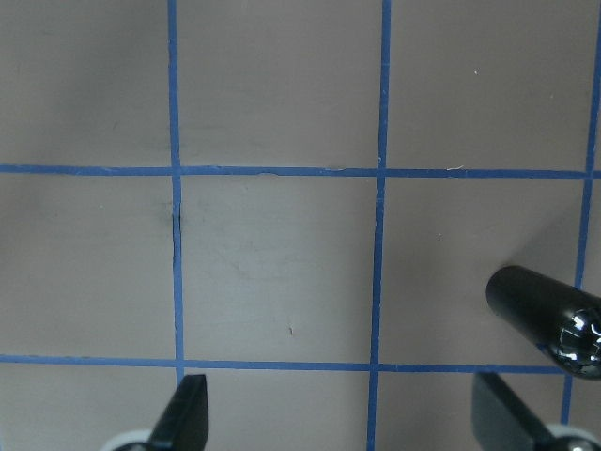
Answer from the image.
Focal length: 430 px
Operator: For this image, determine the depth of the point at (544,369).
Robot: About 53 cm
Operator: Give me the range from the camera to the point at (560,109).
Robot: About 50 cm
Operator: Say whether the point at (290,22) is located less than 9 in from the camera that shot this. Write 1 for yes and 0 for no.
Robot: 0
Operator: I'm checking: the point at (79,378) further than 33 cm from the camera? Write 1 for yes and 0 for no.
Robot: 1
